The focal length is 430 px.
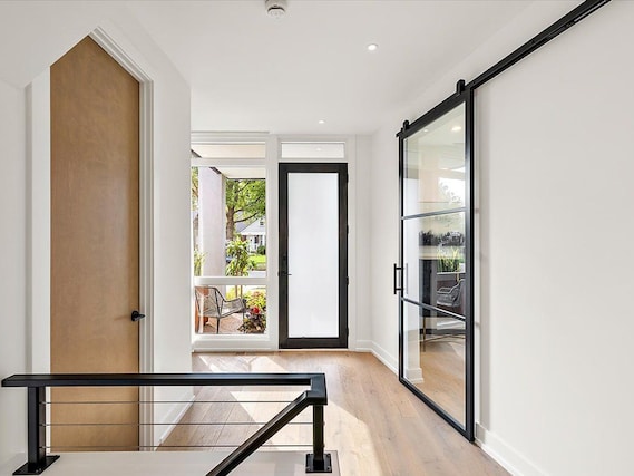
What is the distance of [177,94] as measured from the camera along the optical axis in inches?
126

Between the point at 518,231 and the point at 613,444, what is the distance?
3.56 feet

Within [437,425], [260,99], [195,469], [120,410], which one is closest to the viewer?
[195,469]

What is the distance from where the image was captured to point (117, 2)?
6.86ft

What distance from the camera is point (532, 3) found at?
223 centimetres

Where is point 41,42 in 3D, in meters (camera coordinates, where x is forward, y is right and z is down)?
(1.37, -0.85, -0.60)

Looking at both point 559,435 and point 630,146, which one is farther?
point 559,435

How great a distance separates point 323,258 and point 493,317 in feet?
9.26

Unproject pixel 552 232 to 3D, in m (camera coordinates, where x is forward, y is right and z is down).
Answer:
(2.11, 1.16, -0.03)

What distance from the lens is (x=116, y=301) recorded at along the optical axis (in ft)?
7.71

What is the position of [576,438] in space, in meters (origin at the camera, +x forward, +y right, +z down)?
(1.94, 1.18, 0.91)

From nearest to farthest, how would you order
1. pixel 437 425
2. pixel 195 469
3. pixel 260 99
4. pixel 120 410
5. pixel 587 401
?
pixel 195 469 < pixel 587 401 < pixel 120 410 < pixel 437 425 < pixel 260 99

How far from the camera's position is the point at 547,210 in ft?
7.02

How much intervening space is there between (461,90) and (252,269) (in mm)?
3215

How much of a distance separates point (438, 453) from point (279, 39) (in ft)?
8.99

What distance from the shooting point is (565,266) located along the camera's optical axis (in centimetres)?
202

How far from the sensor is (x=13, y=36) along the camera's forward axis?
127 cm

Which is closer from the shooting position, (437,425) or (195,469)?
(195,469)

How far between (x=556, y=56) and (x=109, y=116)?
2261 mm

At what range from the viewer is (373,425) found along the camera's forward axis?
3100 mm

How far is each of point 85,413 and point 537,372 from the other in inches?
87.2

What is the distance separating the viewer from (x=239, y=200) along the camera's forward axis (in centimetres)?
523

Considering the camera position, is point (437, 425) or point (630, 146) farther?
point (437, 425)
